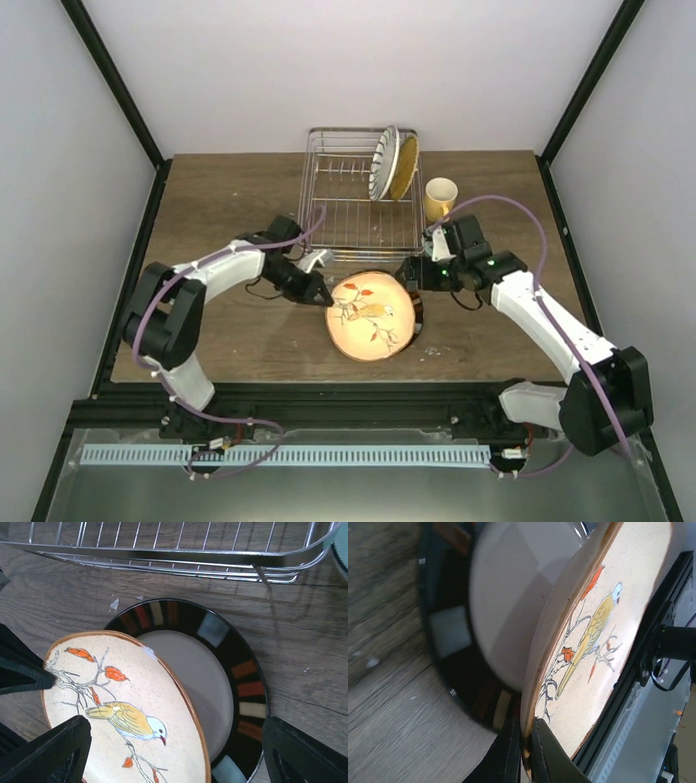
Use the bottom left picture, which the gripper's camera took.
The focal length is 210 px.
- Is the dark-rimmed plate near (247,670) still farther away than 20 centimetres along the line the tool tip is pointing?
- no
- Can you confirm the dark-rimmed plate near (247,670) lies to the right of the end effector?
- yes
